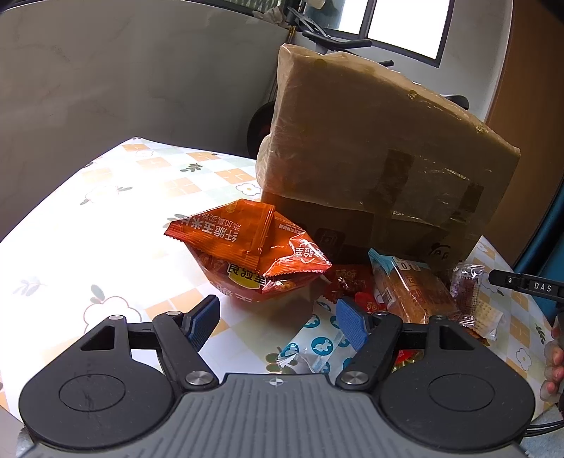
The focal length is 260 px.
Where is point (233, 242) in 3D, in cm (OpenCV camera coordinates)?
(-3.7, 0.4, 20.4)

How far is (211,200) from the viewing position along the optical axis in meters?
0.373

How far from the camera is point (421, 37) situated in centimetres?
100.4

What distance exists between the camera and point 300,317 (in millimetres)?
242

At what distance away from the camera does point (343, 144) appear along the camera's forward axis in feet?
0.712

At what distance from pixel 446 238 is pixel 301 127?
0.217m

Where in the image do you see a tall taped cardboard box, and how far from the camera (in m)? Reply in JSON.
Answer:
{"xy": [370, 159], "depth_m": 0.222}

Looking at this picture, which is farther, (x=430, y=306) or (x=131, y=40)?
(x=131, y=40)

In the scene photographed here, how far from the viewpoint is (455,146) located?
0.207m

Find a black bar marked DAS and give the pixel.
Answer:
[533, 285]

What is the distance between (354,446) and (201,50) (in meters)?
1.366

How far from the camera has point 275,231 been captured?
0.697 feet

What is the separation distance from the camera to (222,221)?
209mm

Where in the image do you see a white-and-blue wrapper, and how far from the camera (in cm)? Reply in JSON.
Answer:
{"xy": [317, 342], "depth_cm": 18.7}

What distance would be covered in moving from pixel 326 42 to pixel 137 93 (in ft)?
2.605

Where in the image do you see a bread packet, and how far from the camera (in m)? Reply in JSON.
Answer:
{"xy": [412, 292], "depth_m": 0.214}

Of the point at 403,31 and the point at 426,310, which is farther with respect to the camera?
the point at 403,31

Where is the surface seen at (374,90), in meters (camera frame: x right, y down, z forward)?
(0.079, -0.123, 0.185)

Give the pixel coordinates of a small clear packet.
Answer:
[465,289]

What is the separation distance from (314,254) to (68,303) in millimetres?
226

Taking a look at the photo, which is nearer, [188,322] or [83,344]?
[83,344]

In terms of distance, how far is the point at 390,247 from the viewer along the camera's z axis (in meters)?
0.284
